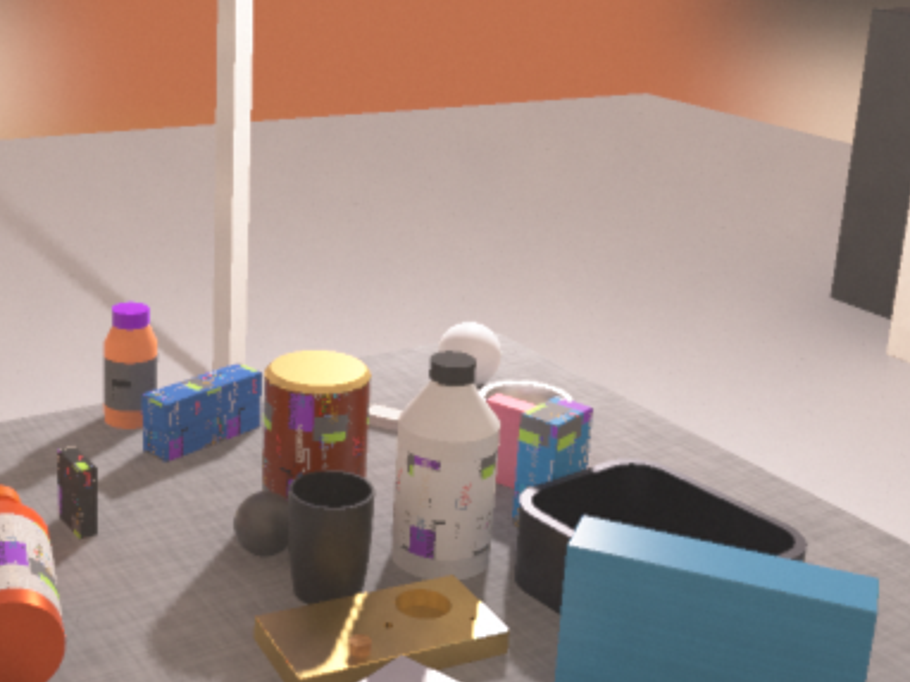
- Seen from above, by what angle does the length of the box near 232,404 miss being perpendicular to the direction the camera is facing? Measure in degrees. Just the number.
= 51
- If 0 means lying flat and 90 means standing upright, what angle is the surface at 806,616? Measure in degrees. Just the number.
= 90
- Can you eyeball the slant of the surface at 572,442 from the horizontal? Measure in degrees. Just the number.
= 90
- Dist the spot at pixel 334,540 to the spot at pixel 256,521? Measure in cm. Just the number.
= 7.7
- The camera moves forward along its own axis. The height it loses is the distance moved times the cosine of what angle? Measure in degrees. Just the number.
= 70
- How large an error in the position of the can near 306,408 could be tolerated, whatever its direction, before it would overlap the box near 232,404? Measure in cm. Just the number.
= 9.4
